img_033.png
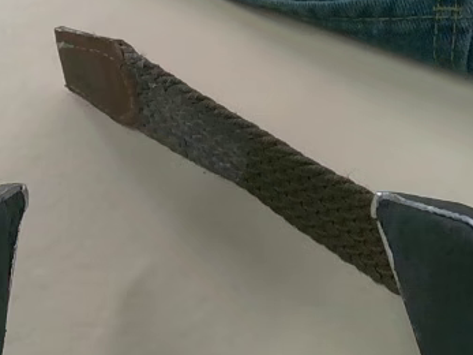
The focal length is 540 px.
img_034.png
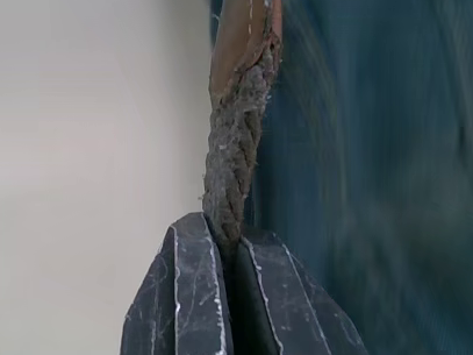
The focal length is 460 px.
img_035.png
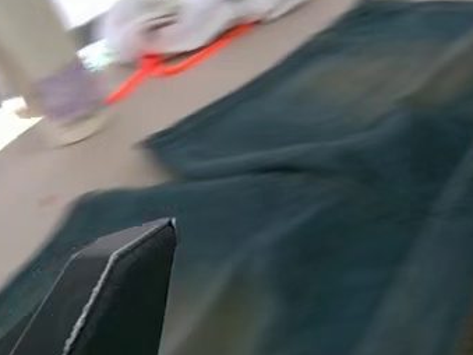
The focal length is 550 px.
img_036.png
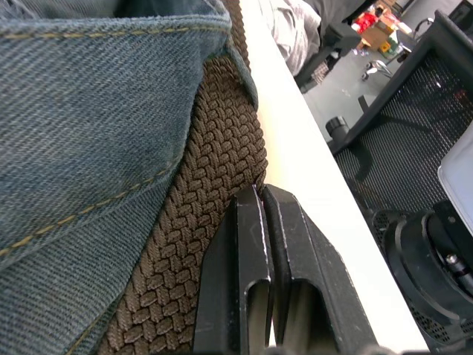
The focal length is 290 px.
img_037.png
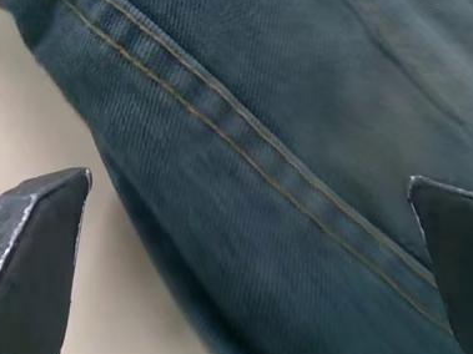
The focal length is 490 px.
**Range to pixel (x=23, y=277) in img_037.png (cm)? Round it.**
7 cm

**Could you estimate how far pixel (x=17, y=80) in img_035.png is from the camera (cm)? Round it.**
50 cm

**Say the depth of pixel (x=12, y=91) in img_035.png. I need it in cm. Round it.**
51 cm

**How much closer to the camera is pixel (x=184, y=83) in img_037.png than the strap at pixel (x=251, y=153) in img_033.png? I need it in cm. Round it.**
2 cm

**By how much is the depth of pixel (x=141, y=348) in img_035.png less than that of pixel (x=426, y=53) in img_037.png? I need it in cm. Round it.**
6 cm

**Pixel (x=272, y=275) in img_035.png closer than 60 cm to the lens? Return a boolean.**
true

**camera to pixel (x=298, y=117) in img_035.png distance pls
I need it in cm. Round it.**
40 cm

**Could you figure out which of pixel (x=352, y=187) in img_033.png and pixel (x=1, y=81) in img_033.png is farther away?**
pixel (x=1, y=81) in img_033.png

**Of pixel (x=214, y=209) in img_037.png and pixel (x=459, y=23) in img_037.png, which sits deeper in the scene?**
pixel (x=459, y=23) in img_037.png

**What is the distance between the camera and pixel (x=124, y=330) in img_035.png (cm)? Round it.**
8 cm

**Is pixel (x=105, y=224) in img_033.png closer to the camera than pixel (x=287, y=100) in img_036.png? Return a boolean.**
true

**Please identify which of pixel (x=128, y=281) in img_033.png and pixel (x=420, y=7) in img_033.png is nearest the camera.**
pixel (x=128, y=281) in img_033.png

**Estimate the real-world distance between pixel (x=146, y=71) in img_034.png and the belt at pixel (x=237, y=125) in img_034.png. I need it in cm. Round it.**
8 cm

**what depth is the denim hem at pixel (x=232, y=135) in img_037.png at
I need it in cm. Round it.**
12 cm

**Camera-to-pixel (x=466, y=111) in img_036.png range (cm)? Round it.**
38 cm

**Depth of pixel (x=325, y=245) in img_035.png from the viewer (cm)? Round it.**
27 cm

